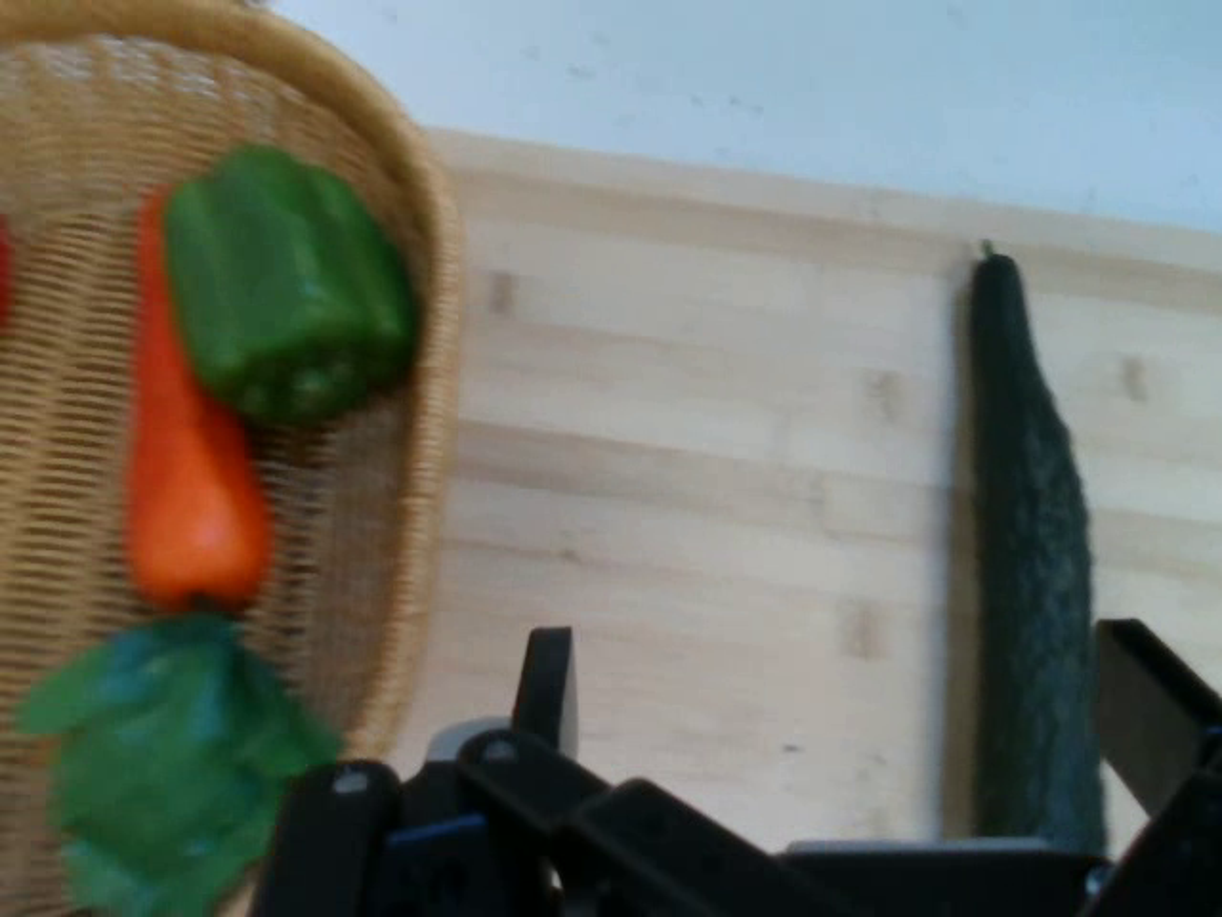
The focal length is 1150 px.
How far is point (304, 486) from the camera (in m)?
0.400
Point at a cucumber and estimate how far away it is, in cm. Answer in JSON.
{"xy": [1037, 740], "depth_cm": 34.6}
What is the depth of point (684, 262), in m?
0.465
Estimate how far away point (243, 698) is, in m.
0.340
